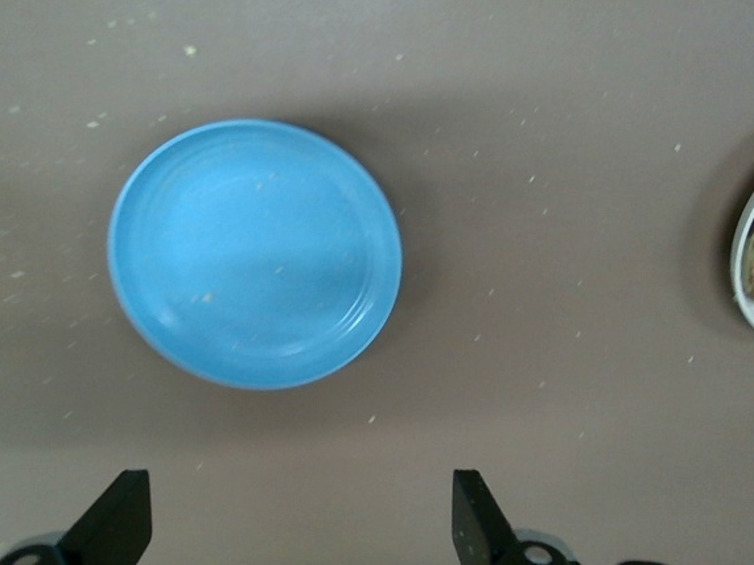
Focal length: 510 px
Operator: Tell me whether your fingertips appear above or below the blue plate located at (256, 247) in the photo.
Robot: The fingertips appear below the blue plate located at (256, 247) in the photo.
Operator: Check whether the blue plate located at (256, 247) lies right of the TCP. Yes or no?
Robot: No
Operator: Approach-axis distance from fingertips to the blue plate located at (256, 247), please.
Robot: About 209 millimeters along the axis.
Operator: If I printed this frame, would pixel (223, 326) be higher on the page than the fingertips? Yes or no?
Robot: Yes.
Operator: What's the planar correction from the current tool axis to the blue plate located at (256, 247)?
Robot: Shift 47 millimeters left and 72 millimeters up.
